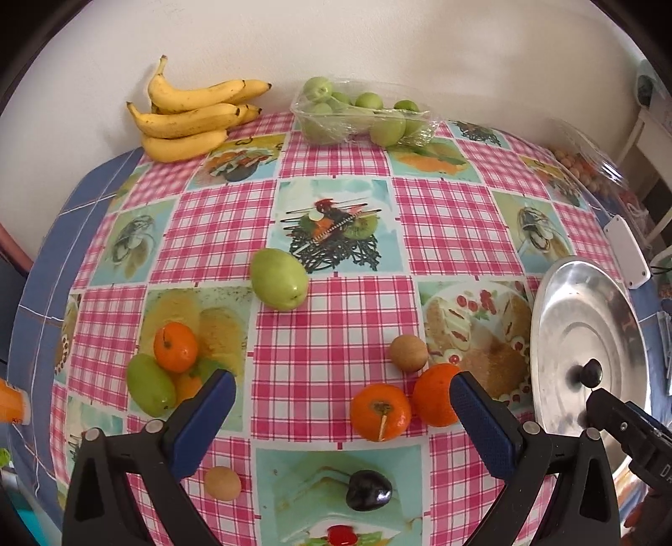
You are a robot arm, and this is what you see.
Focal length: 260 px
What's the length of the vector from the small brown fruit located at (408, 352) to the green pear-shaped fruit located at (279, 279)?
10cm
what is distance between the dark cherry located at (368, 490) and the point at (296, 390)
8cm
Work out which of the dark cherry located at (368, 490) and the green pear-shaped fruit located at (279, 279) is closer to the camera.
the dark cherry
What is the distance between the camera and the point at (502, 292)?
20cm
depth from camera for the point at (279, 321)
19cm
Report the depth difference of the point at (392, 140) with respect to the point at (249, 330).
8cm
The point at (315, 122) or the point at (296, 390): which one is farther away from the camera?
the point at (315, 122)
